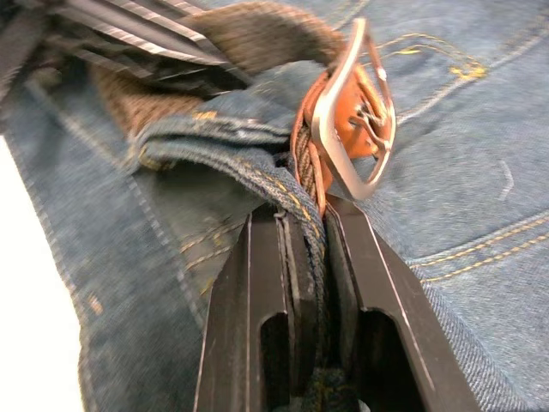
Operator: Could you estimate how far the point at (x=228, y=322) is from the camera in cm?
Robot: Around 5.8 cm
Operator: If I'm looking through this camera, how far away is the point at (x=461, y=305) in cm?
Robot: Around 10.9 cm
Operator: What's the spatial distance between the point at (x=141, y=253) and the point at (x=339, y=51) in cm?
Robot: Around 9.3 cm
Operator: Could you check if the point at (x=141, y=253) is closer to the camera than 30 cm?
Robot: Yes
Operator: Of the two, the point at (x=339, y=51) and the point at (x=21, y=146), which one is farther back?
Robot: The point at (x=21, y=146)
